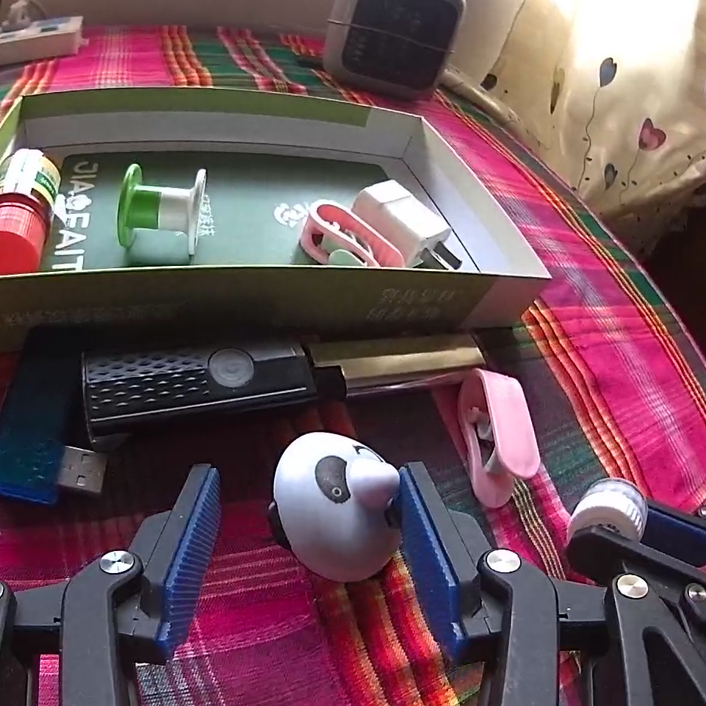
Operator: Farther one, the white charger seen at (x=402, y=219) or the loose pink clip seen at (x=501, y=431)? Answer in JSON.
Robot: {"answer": "white charger"}
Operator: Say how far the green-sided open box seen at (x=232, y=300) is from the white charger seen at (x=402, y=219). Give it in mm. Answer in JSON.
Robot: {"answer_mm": 99}
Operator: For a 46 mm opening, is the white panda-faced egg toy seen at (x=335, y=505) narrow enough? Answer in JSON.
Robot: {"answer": true}
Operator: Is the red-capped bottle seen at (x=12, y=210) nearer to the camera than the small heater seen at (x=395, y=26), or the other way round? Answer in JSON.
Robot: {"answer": "red-capped bottle"}
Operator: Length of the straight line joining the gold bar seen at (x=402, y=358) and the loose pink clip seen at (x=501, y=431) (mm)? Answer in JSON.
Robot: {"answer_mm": 45}
